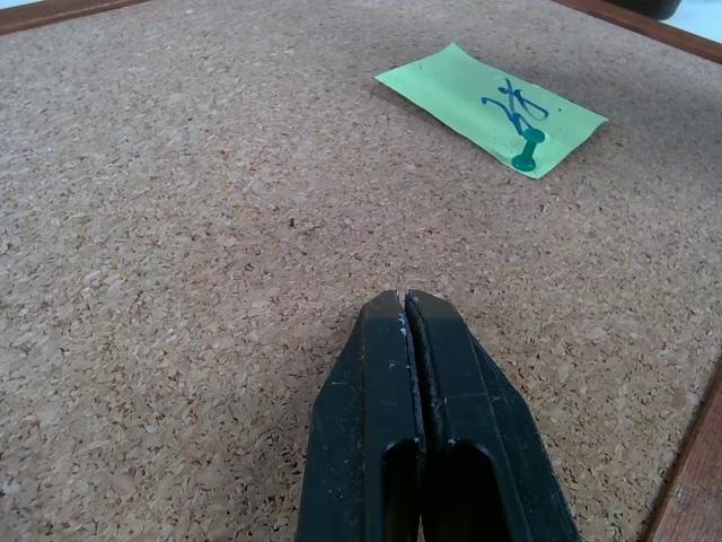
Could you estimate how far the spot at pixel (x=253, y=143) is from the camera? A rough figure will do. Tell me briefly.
That's 14 cm.
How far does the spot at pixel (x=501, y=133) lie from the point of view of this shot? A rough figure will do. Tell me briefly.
16 cm, roughly.
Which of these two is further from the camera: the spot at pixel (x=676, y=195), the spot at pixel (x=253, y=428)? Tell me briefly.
It's the spot at pixel (x=676, y=195).
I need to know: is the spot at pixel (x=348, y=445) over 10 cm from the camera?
No
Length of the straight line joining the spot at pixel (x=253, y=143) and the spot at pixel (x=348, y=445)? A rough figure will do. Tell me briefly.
roughly 11 cm
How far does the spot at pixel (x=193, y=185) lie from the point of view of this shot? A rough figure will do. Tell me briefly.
13 cm.
